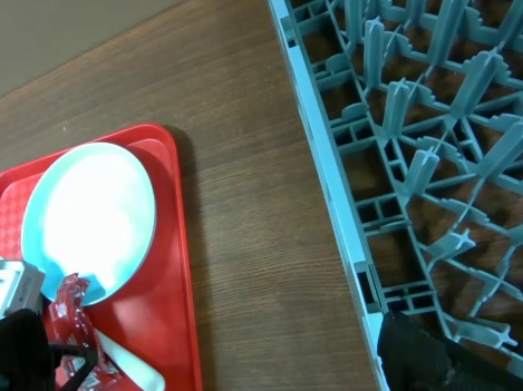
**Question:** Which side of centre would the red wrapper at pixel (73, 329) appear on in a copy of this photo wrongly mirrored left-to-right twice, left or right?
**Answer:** Left

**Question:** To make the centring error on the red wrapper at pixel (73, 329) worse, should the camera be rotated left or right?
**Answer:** Right

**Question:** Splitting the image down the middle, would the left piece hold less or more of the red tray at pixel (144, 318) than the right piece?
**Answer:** More

